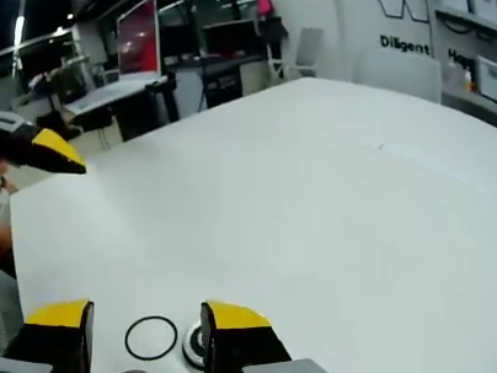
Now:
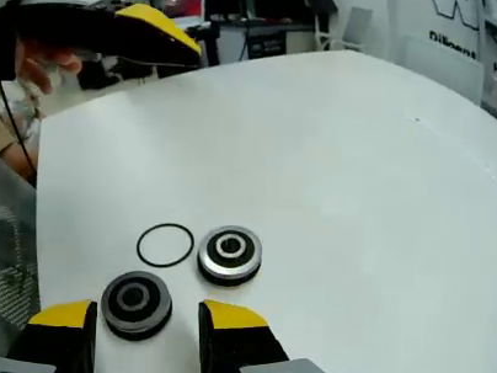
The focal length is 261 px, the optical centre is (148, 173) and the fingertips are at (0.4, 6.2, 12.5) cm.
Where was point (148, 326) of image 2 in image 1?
out of view
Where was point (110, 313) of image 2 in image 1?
out of view
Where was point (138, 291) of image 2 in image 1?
out of view
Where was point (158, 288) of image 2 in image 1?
out of view
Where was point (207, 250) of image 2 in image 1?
[190, 343]
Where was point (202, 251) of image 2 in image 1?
[186, 343]
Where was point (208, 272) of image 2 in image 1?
[195, 363]
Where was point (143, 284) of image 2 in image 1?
out of view
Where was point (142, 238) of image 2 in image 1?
[128, 333]
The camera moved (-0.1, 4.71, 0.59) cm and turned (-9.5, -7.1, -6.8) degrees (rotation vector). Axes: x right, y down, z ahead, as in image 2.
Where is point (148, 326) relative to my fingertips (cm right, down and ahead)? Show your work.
Same point in image 1: out of view, so can't triangulate
Estimated depth ≈ 12.5 cm
Right of the camera ≈ 0.0 cm
Down from the camera ≈ 8.3 cm
From the fingertips = (right, down, depth) - fingertips = (0.0, 8.3, 12.5) - (0.4, 6.2, 12.5) = (-0.4, 2.1, 0.0) cm
Between the fingers? no
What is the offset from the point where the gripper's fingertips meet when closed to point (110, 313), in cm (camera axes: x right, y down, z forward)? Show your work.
Same point in image 1: out of view, so can't triangulate
Estimated depth ≈ 13.5 cm
Right of the camera ≈ -2.2 cm
Down from the camera ≈ 8.1 cm
From the fingertips = (right, down, depth) - fingertips = (-2.2, 8.1, 13.5) - (0.4, 6.2, 12.5) = (-2.6, 1.9, 1.0) cm
Between the fingers? no
